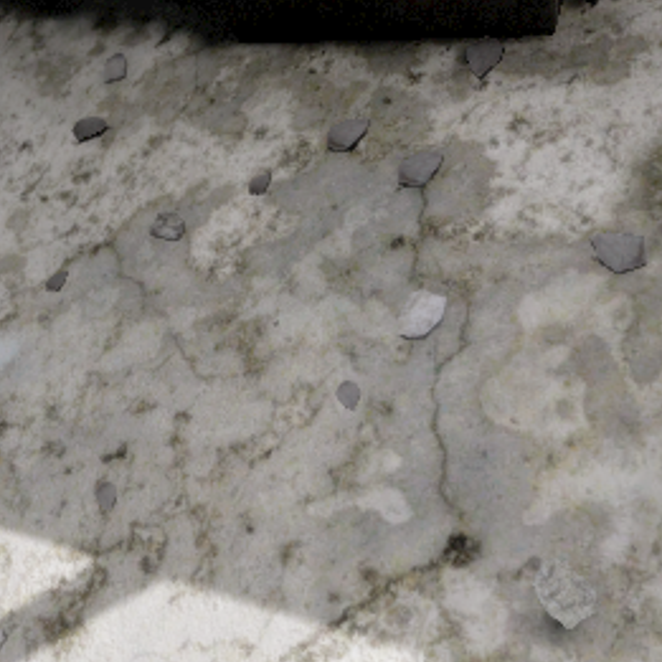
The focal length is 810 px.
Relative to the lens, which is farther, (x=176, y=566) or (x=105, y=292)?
(x=105, y=292)

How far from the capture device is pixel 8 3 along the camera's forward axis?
15.4 ft

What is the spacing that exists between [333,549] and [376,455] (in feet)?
1.20

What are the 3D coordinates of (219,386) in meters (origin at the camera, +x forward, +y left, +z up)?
(3.16, 0.45, -0.23)

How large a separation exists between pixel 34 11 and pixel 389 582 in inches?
148

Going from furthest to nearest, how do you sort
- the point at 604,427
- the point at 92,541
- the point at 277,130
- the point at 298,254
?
the point at 277,130 > the point at 298,254 > the point at 92,541 > the point at 604,427

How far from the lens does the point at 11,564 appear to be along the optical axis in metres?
3.01

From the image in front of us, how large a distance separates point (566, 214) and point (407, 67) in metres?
1.03

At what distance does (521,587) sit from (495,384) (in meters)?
0.70

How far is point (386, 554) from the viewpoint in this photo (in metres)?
2.70

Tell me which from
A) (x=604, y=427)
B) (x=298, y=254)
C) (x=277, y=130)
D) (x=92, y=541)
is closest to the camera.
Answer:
(x=604, y=427)

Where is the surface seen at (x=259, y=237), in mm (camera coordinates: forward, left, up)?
(3454, 315, 376)

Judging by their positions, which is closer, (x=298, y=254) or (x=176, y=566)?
(x=176, y=566)

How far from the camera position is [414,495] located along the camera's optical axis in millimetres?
2770

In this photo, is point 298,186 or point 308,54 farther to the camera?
point 308,54

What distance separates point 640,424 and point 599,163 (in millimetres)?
1041

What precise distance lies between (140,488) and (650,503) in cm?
177

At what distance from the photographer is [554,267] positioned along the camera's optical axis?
3056 mm

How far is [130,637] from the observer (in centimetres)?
276

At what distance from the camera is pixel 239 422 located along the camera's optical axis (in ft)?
10.1

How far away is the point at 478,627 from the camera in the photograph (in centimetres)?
252

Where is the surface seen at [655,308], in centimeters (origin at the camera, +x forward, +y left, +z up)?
(289, -107, 6)

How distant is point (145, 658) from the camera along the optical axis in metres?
2.71
